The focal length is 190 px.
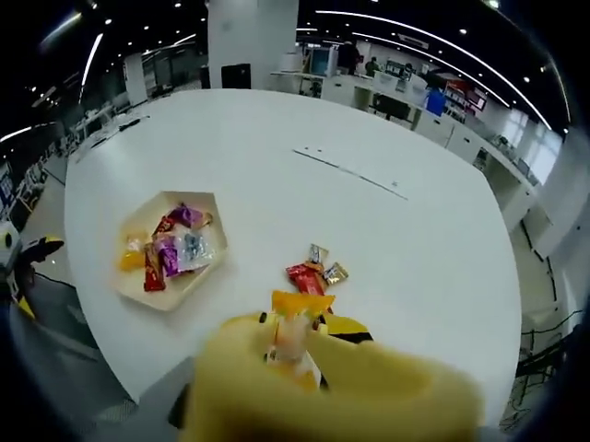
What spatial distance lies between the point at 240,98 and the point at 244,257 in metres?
0.95

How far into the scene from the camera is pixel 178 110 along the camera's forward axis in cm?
76.0

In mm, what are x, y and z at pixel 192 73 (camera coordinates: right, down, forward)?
(-3123, -4792, 4050)

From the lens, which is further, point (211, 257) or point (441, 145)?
point (441, 145)

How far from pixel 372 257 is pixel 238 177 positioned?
0.959 ft

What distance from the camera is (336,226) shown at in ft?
1.01

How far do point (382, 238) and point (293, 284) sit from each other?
0.17 metres

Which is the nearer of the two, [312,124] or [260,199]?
[260,199]

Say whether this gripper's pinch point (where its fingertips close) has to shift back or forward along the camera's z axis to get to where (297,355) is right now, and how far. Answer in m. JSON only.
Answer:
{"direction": "back", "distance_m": 0.024}

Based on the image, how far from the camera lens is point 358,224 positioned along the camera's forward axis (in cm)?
31.3

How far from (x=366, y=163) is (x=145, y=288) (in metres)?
0.52

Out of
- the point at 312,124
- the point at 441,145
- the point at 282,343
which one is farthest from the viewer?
the point at 441,145

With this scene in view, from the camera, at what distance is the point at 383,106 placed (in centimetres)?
238.7

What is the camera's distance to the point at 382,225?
315 millimetres

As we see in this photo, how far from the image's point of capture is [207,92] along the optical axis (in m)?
1.03

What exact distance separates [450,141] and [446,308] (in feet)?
6.94

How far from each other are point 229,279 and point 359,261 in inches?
7.17

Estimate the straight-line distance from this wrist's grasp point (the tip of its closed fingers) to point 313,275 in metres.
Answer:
0.11

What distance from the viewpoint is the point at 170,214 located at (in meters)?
0.28

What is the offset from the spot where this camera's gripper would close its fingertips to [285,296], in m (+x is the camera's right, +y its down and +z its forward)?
(-0.016, -0.005, 0.005)

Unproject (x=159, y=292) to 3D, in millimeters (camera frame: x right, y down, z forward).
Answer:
(-179, 89, 208)

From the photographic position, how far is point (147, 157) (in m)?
0.44

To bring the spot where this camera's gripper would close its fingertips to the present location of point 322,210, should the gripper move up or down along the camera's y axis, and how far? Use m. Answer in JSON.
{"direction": "up", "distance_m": 0.083}

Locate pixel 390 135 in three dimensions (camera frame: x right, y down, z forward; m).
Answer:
(0.369, -0.341, 0.609)

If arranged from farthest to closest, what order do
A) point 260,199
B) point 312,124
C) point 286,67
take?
point 286,67
point 312,124
point 260,199

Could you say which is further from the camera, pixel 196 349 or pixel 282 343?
pixel 196 349

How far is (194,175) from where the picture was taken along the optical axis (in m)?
0.38
